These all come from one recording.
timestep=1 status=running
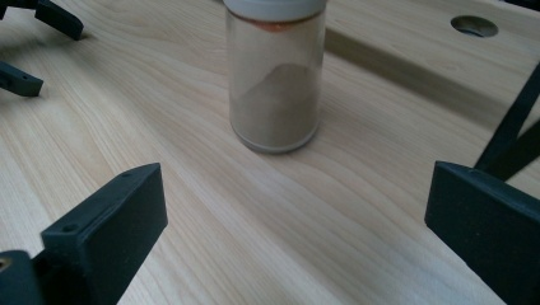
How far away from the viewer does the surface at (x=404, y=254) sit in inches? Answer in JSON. {"value_in": 5.6}
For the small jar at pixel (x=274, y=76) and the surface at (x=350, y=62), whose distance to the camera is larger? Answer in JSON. {"value": "surface at (x=350, y=62)"}
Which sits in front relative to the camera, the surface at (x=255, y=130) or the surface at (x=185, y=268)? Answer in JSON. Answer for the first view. {"value": "surface at (x=185, y=268)"}
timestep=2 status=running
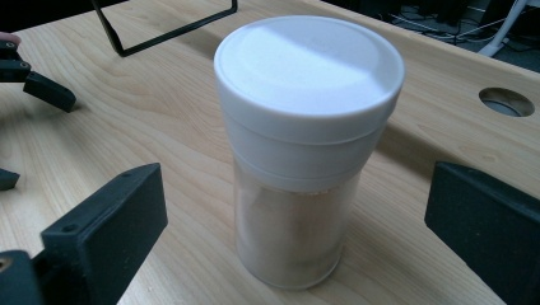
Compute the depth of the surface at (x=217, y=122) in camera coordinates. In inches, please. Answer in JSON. {"value_in": 10.0}
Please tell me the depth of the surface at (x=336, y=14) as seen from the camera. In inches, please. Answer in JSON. {"value_in": 16.2}
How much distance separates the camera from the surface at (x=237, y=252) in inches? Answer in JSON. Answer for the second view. {"value_in": 6.9}
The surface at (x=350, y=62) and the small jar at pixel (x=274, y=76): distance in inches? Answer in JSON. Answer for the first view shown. {"value_in": 4.8}
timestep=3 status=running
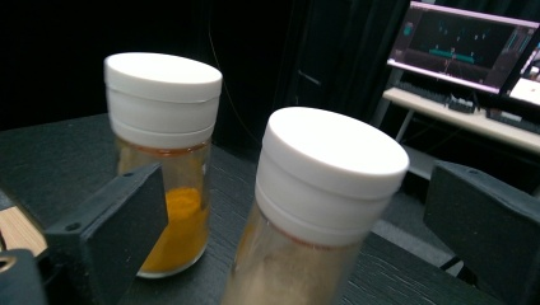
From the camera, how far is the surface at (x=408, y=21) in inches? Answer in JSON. {"value_in": 69.8}
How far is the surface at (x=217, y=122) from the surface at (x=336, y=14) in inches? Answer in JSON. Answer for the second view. {"value_in": 11.0}
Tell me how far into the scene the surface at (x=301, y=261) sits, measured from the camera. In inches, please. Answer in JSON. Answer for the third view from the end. {"value_in": 5.4}
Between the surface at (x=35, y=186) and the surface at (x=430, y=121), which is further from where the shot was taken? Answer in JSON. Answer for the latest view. {"value": "surface at (x=430, y=121)"}
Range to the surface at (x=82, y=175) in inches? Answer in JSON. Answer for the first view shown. {"value_in": 6.6}
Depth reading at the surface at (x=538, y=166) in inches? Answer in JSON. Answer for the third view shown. {"value_in": 59.6}
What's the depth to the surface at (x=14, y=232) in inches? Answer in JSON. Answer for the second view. {"value_in": 7.2}
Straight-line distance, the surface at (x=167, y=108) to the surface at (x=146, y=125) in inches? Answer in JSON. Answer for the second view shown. {"value_in": 1.1}
